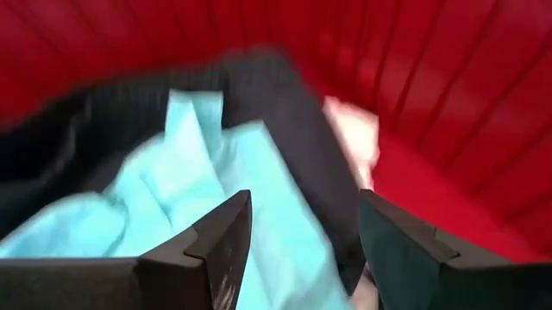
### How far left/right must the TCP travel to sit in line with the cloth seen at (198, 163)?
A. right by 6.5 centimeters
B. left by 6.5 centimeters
B.

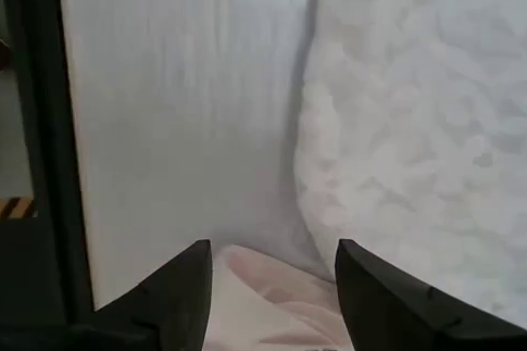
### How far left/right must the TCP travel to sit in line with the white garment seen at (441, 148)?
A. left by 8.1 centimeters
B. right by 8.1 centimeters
B.

